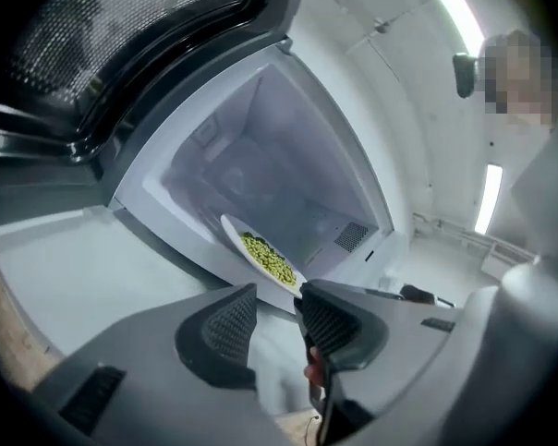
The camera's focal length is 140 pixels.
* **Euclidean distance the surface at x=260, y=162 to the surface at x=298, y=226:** 207 mm
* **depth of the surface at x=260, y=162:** 363 mm
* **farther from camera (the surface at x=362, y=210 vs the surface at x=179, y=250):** the surface at x=362, y=210
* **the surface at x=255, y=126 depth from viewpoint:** 257 mm
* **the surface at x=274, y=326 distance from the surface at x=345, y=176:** 236 mm
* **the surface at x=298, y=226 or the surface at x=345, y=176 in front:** the surface at x=345, y=176
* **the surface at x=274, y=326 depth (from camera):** 175 mm
